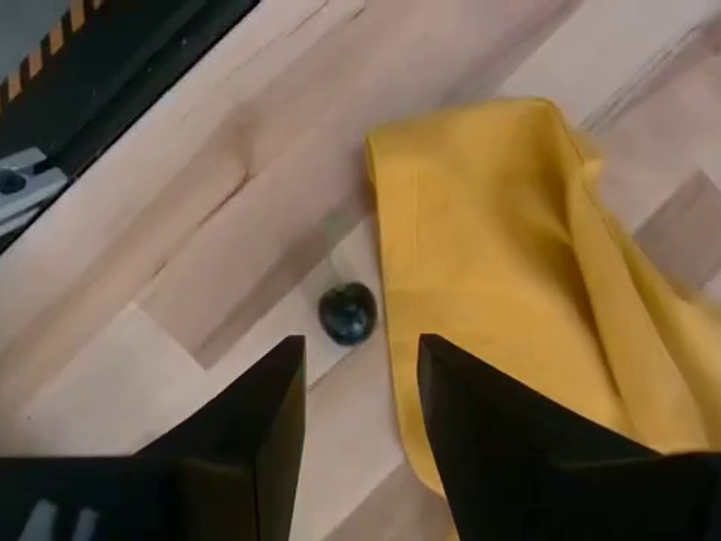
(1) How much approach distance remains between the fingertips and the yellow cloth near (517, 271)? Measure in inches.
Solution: 3.3
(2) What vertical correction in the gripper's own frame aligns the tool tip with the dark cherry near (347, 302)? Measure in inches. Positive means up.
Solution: -0.9
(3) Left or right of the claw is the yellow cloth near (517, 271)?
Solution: right
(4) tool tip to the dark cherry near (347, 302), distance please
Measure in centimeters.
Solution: 8.4
